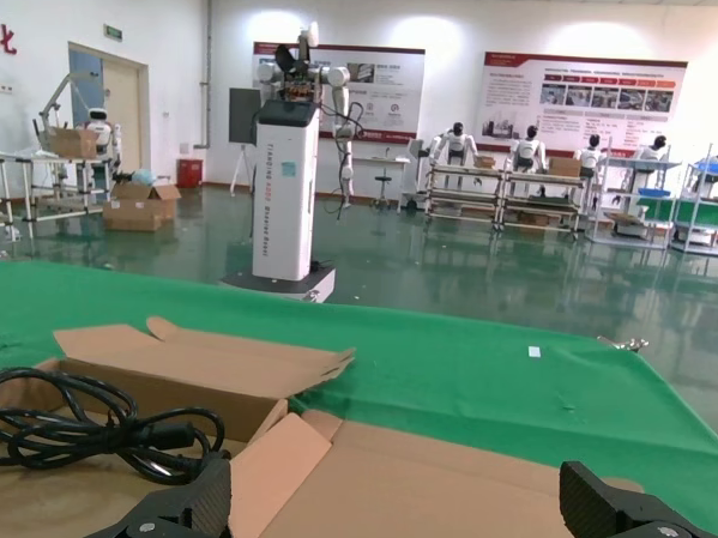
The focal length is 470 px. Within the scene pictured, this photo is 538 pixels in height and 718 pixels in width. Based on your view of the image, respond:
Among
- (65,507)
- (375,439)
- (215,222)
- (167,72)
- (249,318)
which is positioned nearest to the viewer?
(65,507)

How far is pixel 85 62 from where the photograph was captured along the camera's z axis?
5391mm

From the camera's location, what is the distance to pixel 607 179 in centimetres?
567.6

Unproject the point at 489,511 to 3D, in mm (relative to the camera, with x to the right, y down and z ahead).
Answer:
(104, 192, 367)

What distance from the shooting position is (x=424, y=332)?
73.7 cm

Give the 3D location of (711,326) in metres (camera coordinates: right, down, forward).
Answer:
(2.417, 0.395, 3.174)

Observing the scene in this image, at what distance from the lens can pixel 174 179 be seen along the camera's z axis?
6.815m

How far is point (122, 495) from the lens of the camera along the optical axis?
369mm

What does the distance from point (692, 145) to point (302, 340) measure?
6.805 meters

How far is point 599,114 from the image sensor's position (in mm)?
5998

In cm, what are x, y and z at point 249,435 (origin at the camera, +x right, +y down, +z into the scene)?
(-10.4, 15.9, 44.4)

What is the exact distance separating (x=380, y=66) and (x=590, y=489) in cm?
679.6

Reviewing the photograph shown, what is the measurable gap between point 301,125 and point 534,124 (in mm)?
4703

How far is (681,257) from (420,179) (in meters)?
3.178

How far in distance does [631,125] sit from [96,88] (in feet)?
21.560

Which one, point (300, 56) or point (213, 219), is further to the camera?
point (213, 219)

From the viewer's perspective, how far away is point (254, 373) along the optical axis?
21.15 inches

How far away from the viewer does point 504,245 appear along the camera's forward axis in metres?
5.127

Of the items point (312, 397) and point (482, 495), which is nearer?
point (482, 495)

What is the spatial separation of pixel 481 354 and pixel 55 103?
19.253ft

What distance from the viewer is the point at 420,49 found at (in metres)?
6.213

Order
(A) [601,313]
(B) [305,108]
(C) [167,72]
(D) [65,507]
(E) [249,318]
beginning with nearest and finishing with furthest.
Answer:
(D) [65,507] → (E) [249,318] → (B) [305,108] → (A) [601,313] → (C) [167,72]

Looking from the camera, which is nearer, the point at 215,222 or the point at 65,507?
the point at 65,507
